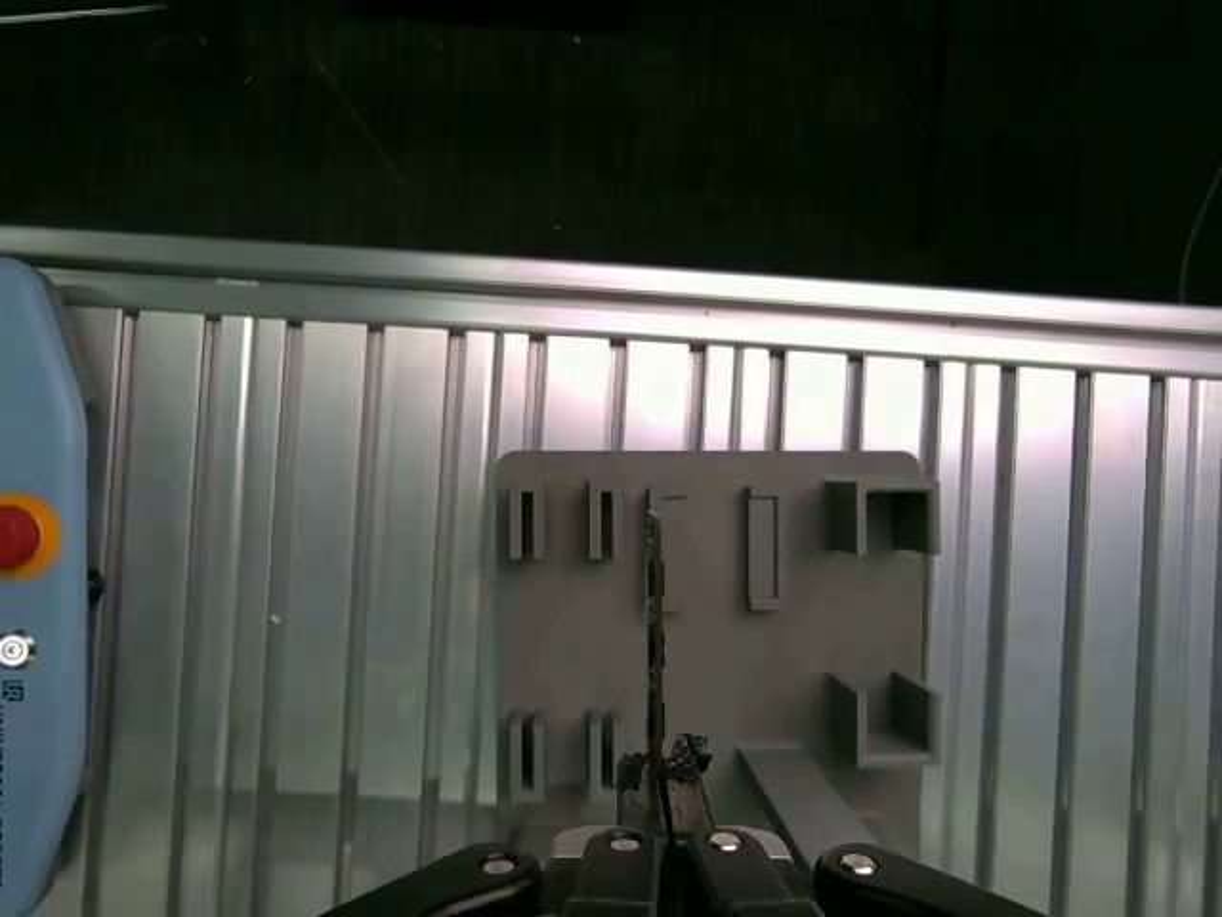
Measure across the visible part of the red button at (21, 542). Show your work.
Actual span ≈ 2.4 cm
Opposite edges: (21, 509), (21, 566)
Span in the image = 566 - 509 = 57 px
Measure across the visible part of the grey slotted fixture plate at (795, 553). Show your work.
Actual span ≈ 20.7 cm
Opposite edges: (499, 652), (921, 652)
Span in the image = 921 - 499 = 422 px
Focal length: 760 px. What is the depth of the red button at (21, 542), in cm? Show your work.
Depth = focal length · actual span / span in the image = 760 · 2.4 / 57 = 32.0 cm
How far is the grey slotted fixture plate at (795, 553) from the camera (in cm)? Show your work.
Depth = focal length · actual span / span in the image = 760 · 20.7 / 422 = 37.3 cm
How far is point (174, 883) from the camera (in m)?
0.362
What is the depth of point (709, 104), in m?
1.208
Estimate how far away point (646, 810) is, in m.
0.146
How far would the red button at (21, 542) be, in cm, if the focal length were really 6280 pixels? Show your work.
Depth = focal length · actual span / span in the image = 6280 · 2.4 / 57 = 264.4 cm
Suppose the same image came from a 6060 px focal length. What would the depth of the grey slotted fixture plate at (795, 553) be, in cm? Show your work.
Depth = focal length · actual span / span in the image = 6060 · 20.7 / 422 = 297.3 cm
